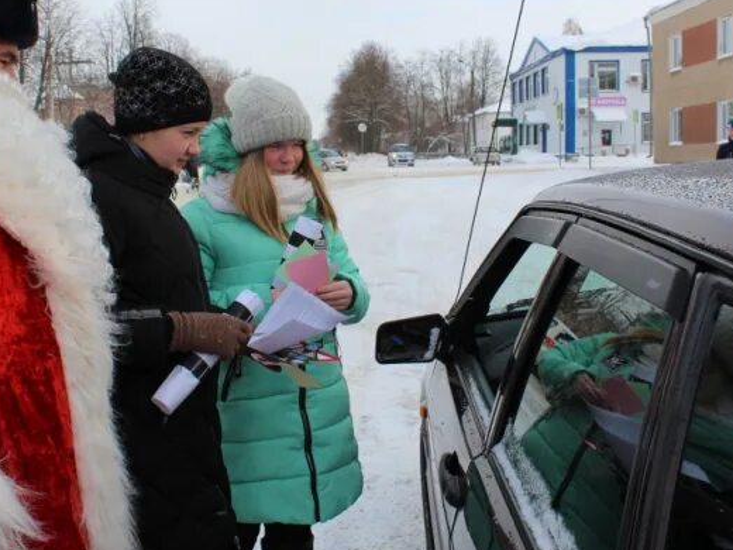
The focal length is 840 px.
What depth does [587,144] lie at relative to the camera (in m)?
57.5

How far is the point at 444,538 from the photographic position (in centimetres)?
219

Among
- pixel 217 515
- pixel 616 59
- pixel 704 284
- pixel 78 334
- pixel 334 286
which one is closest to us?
pixel 704 284

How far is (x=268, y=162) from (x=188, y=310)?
67 centimetres

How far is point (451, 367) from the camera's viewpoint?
8.76 feet

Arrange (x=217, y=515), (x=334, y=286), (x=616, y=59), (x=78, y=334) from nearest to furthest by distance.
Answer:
1. (x=78, y=334)
2. (x=217, y=515)
3. (x=334, y=286)
4. (x=616, y=59)

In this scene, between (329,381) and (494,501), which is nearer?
(494,501)

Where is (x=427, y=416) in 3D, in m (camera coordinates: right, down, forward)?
(0.20, 0.46, 2.76)

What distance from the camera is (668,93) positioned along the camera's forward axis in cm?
3379

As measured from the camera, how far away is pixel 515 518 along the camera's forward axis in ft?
5.41

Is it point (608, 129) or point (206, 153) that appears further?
point (608, 129)

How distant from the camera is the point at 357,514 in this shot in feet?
12.0

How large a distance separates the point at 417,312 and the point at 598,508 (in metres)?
6.00

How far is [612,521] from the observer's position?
141 cm

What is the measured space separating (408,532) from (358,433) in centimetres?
103

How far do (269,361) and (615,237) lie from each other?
1001 mm

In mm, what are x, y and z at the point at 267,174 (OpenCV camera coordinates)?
(-304, -308, 2541)

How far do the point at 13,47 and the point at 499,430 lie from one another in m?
1.35

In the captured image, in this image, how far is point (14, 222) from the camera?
141 centimetres

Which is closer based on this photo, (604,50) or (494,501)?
(494,501)

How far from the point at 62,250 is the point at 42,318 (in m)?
0.13

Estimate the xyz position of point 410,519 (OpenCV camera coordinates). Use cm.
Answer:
(18, 102, 358)

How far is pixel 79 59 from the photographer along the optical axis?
27136mm
